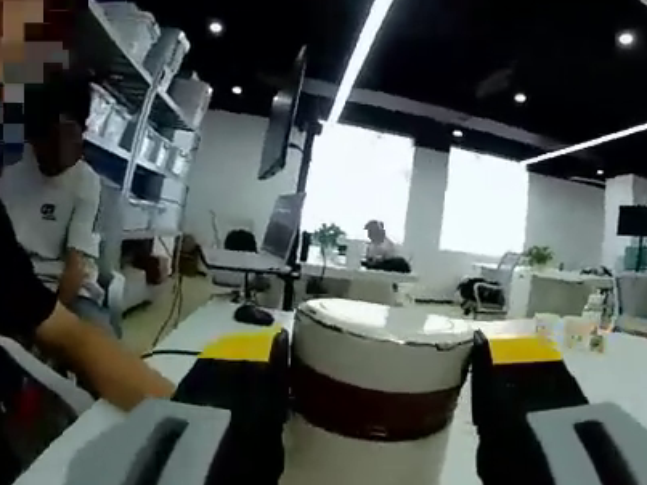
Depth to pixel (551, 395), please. roughly 2.5 inches
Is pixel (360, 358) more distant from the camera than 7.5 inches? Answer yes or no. no
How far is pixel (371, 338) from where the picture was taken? roughly 3.5 inches
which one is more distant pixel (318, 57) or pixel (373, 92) pixel (373, 92)
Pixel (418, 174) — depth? roughly 186.4 inches
